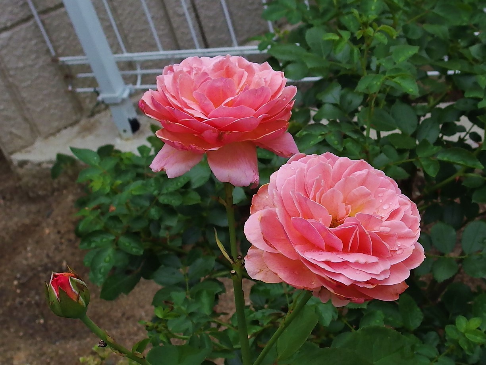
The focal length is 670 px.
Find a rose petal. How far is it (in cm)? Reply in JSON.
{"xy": [235, 164], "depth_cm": 37.0}
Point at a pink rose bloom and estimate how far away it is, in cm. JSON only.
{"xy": [333, 231], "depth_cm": 32.3}
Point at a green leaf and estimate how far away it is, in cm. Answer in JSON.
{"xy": [296, 332], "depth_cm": 41.2}
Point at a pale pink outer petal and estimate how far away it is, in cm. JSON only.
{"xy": [292, 271], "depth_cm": 32.7}
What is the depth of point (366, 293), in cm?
32.1
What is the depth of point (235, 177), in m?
0.37
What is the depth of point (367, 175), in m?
0.34
